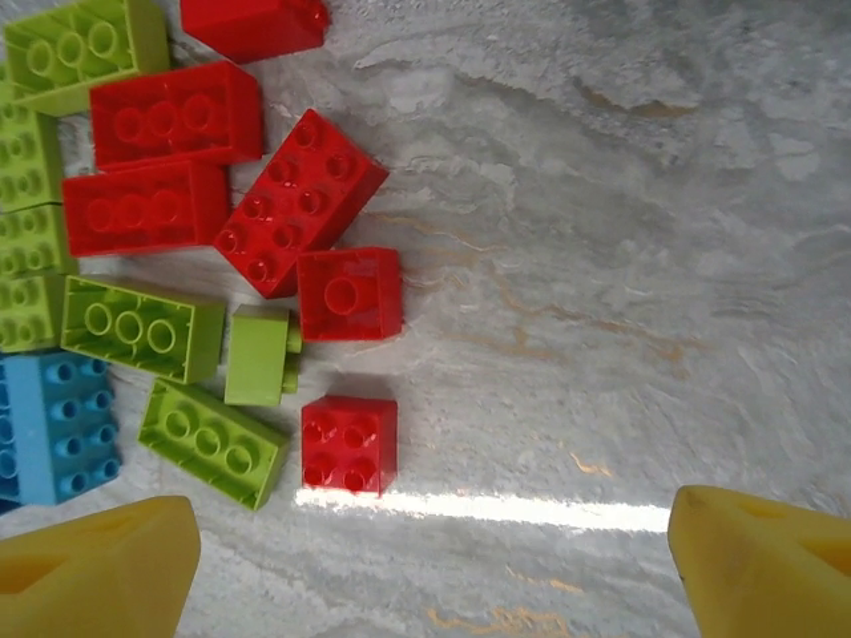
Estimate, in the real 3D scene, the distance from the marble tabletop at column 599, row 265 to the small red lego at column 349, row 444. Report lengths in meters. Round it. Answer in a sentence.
The distance separating the marble tabletop at column 599, row 265 and the small red lego at column 349, row 444 is roughly 0.11 m.
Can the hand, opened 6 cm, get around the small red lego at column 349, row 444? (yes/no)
Yes
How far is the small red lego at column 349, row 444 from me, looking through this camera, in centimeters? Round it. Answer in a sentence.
Measured from the camera, the small red lego at column 349, row 444 is 19 cm away.
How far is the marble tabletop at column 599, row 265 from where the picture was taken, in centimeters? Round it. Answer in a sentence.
In camera coordinates, the marble tabletop at column 599, row 265 has a depth of 18 cm.
